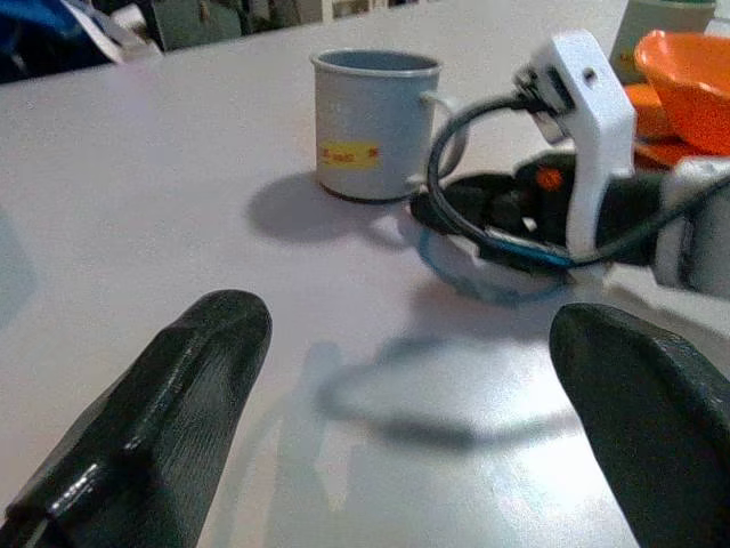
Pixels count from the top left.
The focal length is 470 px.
Q: Is the camera more than 50cm away from the spot at (335, 321)? True or false?
A: false
Q: Which is closest to the camera between the spot at (541, 78) and the spot at (321, 500)?
A: The spot at (321, 500).
Q: please estimate depth for the spot at (398, 303)
Report lengths in centimetres. Roughly is fine.
A: Roughly 24cm.
Q: Determine whether the spot at (178, 354) or the spot at (64, 362) is closer to the camera.
A: The spot at (178, 354), I think.
